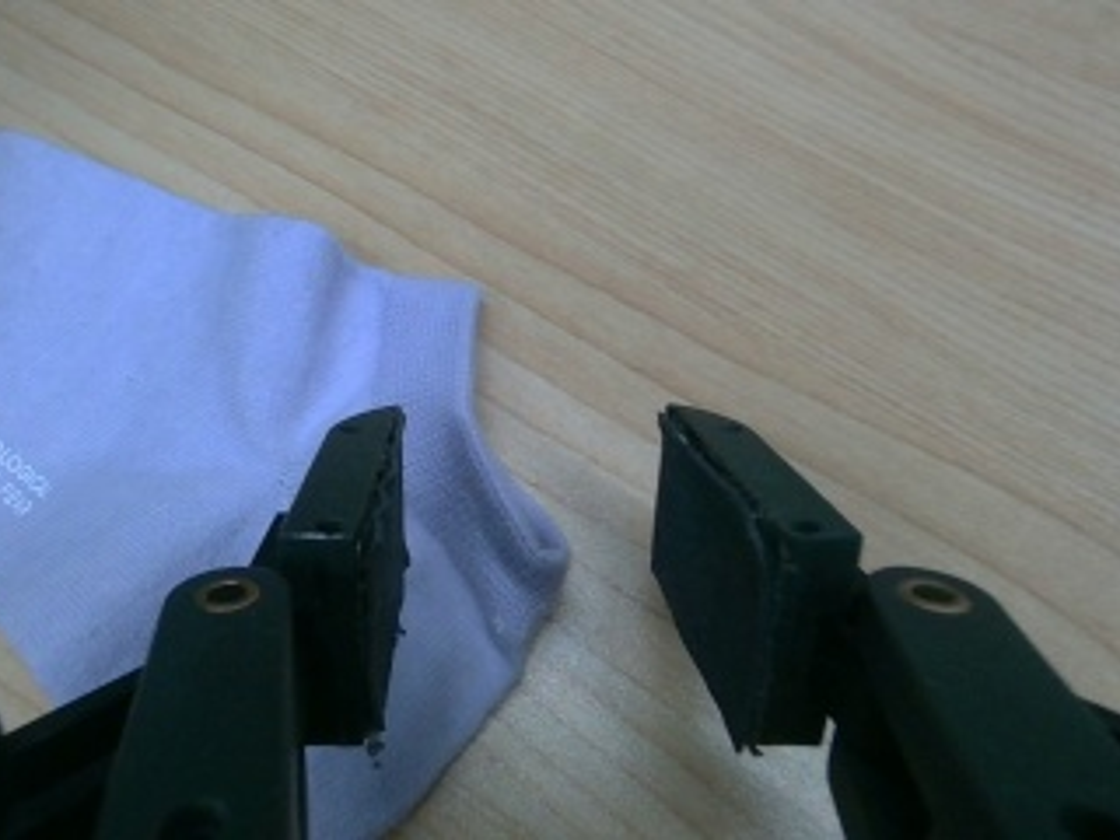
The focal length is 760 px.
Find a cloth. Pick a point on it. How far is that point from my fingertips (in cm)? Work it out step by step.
Where the fingertips would meet: at (527, 463), depth ≈ 11.2 cm
Cloth: at (54, 358), depth ≈ 13.7 cm
Forward = object depth − fingertip depth = 13.7 − 11.2 = 2.5 cm
Right of the fingertips ≈ -8.4 cm
Down from the fingertips ≈ -1.8 cm
Total distance = √(forward² + right² + down²) = √(2.5² + (-8.4)² + (-1.8)²) = 8.9 cm
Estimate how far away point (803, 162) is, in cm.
15.2
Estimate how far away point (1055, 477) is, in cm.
11.9
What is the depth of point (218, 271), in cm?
13.8
